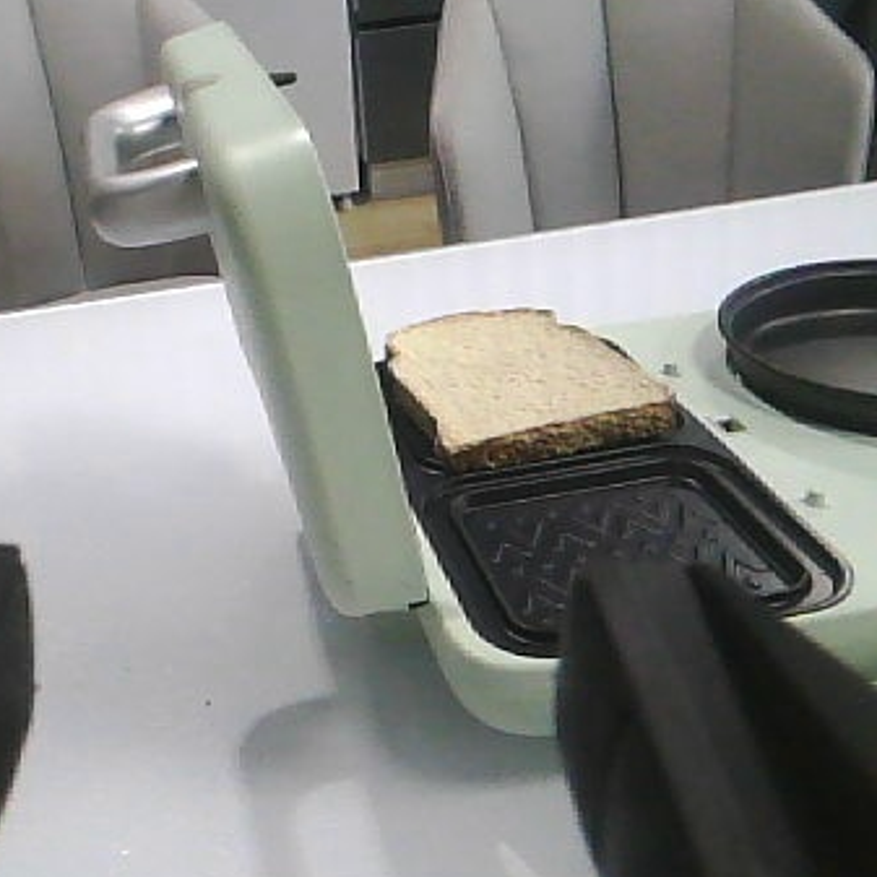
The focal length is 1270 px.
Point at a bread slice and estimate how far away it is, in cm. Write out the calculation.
Position in the image: (508, 386)
Opposite edges: (405, 404), (631, 362)
Apparent size = √((631 − 405)² + (404 − 362)²) = 230 px
Actual size ≈ 10.6 cm
Depth = focal length × actual size ÷ apparent size = 1270 × 10.6 ÷ 230 = 58.5 cm
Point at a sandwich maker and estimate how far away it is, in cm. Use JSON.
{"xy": [844, 529], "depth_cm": 47.6}
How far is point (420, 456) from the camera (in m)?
0.56
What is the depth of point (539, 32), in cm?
143.0
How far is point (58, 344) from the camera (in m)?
0.86
